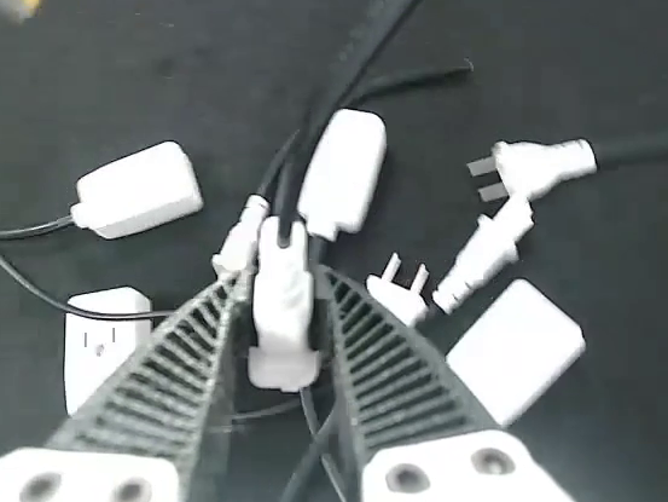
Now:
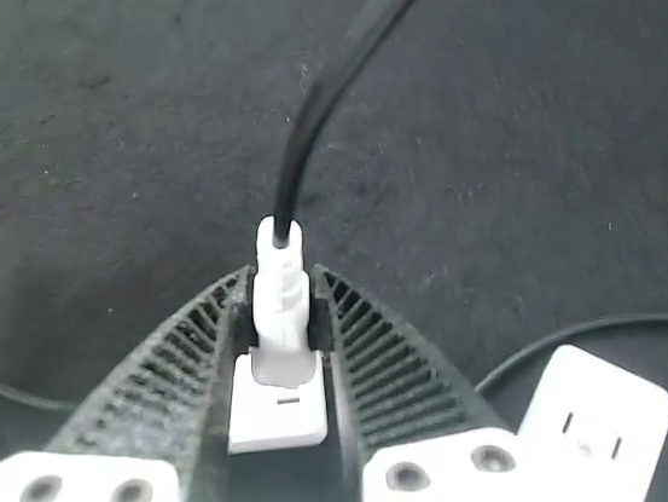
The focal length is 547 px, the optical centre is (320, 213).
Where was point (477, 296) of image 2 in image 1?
[277, 99]
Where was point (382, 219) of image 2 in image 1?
[207, 66]
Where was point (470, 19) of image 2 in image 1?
out of view
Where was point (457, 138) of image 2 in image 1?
out of view
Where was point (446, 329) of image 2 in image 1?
[259, 124]
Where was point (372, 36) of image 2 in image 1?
on the gripper
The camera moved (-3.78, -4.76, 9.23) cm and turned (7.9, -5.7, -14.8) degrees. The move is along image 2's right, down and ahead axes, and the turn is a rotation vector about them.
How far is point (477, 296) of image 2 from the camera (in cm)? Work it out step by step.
Match in image 1: (277, 99)
Lens distortion: small
With the camera's turn undone = (277, 99) rotated by (-7.9, 5.7, 14.8) degrees = (352, 175)
Disparity in x = 352 - 477 = -125 px
Pixels from centre = 352 - 320 = 32 px
Depth = (focal length * move right - pixels from centre * move ahead) / disparity = (547 * (-3.78) - 32 * 9.23) / (-125) = (-2067.66 - 295.36) / (-125) = -2363.02 / (-125) = 18.9 cm
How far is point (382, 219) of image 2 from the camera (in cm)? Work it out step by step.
Match in image 1: (207, 66)
Lens distortion: small
With the camera's turn undone = (207, 66) rotated by (-7.9, 5.7, 14.8) degrees = (295, 129)
Disparity in y = 129 - 219 = -90 px
Pixels from centre = 129 - 213 = -84 px
Depth = (focal length * move down - pixels from centre * move ahead) / disparity = (547 * (-4.76) - (-84) * 9.23) / (-90) = (-2603.72 - (-775.32)) / (-90) = -1828.4 / (-90) = 20.3 cm
